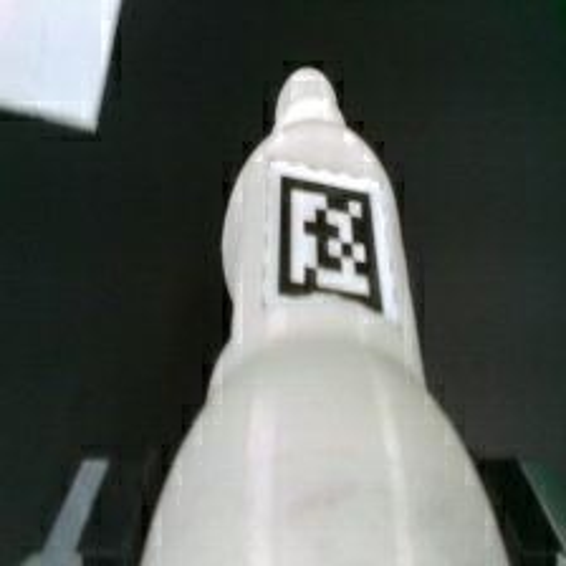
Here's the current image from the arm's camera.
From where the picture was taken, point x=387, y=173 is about 18.7 centimeters away.
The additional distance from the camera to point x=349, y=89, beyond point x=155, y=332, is 5.7 centimeters.
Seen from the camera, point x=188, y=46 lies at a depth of 18.8 centimeters.
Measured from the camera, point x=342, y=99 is 19.7 centimeters away.
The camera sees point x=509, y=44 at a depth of 23.6 centimeters.
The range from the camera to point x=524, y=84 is 22.7 centimeters.
